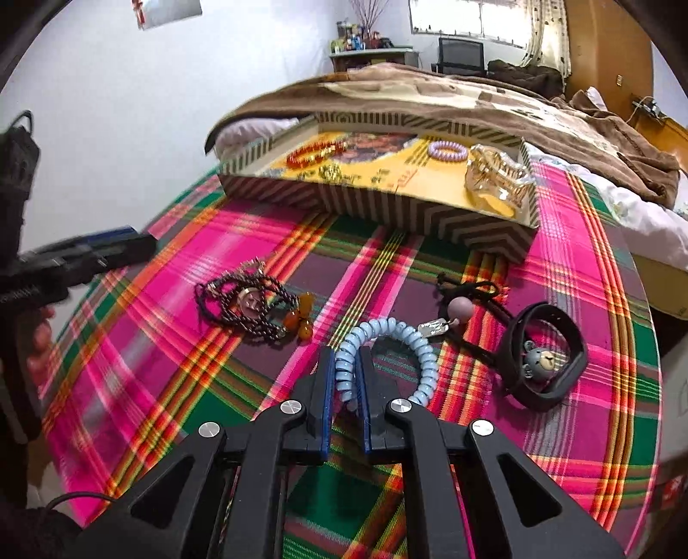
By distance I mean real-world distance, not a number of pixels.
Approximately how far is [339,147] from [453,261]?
8.77 inches

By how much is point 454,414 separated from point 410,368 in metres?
0.034

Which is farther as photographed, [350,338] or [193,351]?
[193,351]

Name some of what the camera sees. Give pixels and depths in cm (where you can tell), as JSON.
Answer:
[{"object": "bear charm", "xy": [544, 357], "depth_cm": 10.6}, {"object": "striped tray", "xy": [388, 205], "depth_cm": 18.7}, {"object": "pink ball", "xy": [460, 306], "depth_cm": 13.7}, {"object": "red bracelet", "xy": [315, 152]}, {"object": "light blue spiral hair tie", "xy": [382, 330]}, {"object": "clear clip", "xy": [495, 179]}]

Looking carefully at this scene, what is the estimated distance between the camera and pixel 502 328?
0.135 m

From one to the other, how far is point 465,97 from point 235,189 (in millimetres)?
938

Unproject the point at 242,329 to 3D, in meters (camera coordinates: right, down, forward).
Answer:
(-0.063, 0.026, 0.159)

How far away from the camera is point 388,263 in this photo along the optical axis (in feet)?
0.593

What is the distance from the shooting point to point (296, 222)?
228mm

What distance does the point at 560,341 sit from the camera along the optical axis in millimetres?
121

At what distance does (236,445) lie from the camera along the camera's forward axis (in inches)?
2.38

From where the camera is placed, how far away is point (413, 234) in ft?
0.643

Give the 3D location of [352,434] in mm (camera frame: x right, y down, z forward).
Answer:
(5, 70, 113)

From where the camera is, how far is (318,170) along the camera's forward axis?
0.282m

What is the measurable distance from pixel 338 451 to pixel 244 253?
16.8 centimetres

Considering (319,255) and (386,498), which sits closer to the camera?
(386,498)

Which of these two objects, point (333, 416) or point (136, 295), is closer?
point (333, 416)

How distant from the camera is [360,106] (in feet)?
2.024
